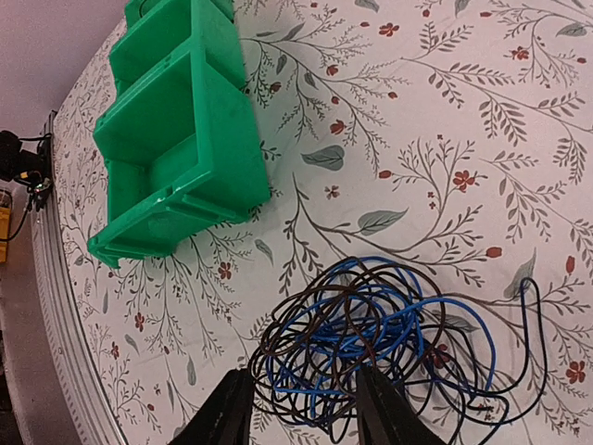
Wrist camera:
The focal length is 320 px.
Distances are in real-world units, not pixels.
How much distance lies between point (257, 198) and point (404, 17), point to point?
Answer: around 19.4 cm
Any idea how far point (179, 142) is from point (489, 68)?
Answer: around 27.9 cm
Taking depth into account, what's the distance between point (277, 249) and point (318, 21)?
Answer: around 21.2 cm
Which is farther away in this picture, point (489, 68) or point (179, 142)?
Answer: point (179, 142)
Could you estimate how far point (318, 21) is from the camera?
Answer: around 25.6 cm
What's the camera depth reading for point (257, 198)?
Answer: around 22.3 cm
